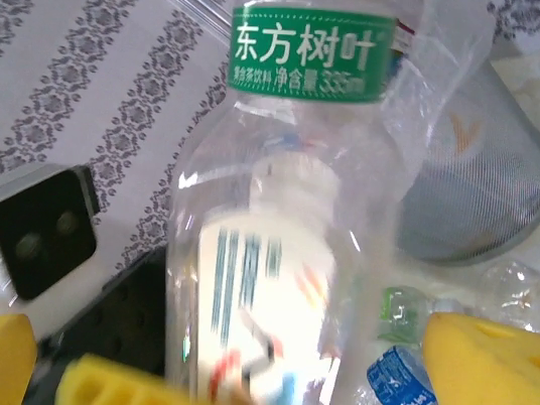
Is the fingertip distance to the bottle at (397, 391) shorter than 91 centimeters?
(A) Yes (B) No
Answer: (A) Yes
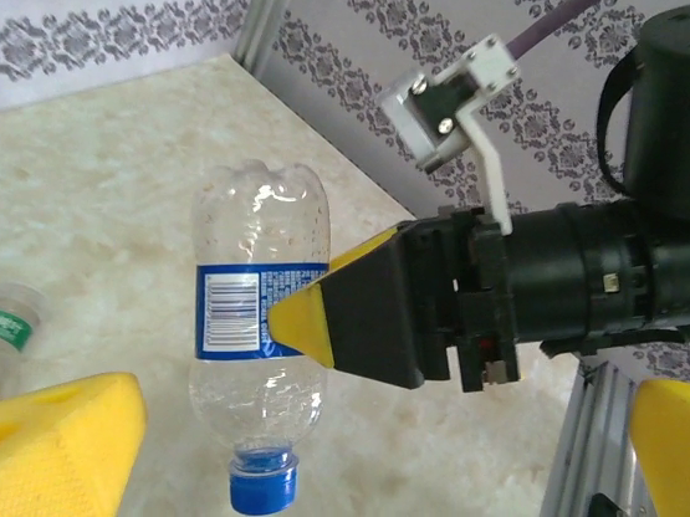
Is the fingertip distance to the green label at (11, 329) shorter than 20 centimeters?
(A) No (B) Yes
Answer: (A) No
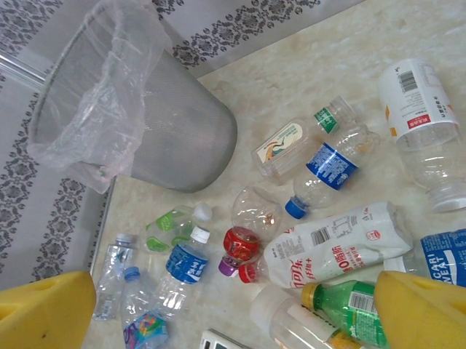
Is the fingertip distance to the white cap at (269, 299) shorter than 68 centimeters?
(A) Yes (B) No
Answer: (A) Yes
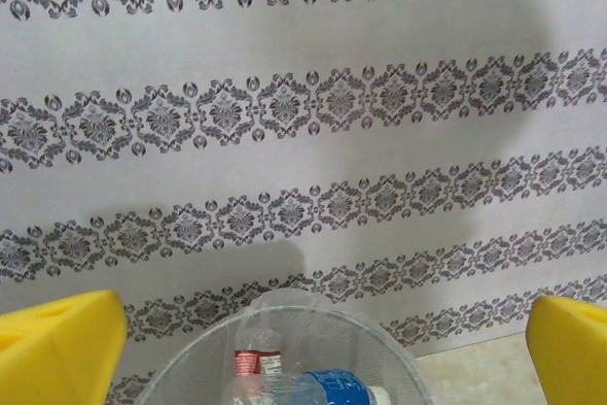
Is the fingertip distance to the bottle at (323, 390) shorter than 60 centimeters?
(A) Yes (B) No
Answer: (A) Yes
